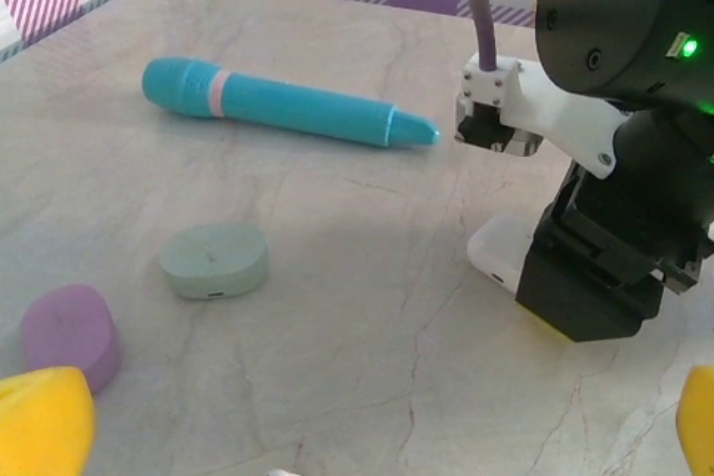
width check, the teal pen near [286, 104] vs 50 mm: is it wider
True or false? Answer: false
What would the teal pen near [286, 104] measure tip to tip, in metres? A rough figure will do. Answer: 0.23 m
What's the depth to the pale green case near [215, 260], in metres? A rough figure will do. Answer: 0.32 m
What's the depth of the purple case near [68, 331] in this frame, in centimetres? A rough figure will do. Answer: 28 cm
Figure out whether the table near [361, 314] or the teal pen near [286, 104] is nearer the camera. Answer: the table
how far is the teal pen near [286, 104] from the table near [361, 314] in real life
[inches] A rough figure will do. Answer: 7 in
